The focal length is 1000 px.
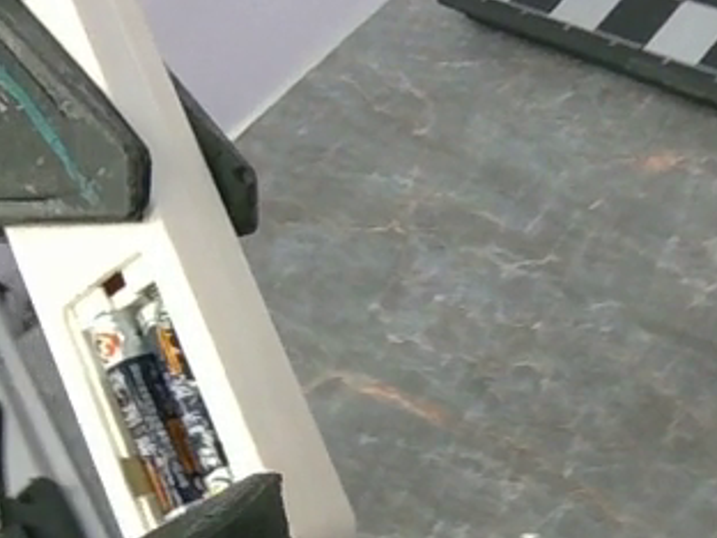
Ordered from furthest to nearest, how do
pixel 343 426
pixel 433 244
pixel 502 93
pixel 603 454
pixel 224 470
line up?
1. pixel 502 93
2. pixel 433 244
3. pixel 343 426
4. pixel 603 454
5. pixel 224 470

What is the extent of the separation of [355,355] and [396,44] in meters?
0.23

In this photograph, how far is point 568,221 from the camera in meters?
0.49

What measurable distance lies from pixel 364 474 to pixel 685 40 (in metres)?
0.27

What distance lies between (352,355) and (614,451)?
16.3 cm

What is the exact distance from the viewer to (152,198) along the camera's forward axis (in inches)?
7.24

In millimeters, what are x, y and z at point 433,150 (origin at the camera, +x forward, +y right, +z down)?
(581, 45, -66)

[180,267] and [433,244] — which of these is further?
[433,244]

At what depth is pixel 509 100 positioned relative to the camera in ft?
1.87

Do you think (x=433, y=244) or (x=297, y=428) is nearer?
(x=297, y=428)

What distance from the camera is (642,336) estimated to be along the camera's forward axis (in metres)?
0.43

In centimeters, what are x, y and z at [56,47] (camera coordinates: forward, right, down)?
(19.4, -5.1, -3.8)

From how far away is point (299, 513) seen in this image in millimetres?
171

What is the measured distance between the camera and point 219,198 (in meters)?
0.19

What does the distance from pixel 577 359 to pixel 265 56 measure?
15.24 inches

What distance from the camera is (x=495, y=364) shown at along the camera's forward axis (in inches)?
18.46

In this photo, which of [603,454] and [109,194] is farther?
[603,454]

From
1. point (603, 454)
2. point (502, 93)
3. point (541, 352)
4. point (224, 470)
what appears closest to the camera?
point (224, 470)

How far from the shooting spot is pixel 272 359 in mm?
183

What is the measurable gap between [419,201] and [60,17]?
376 mm

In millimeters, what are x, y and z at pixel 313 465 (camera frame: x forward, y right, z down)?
(178, -7, 35)

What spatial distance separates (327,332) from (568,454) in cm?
16.8

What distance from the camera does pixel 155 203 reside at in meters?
0.18
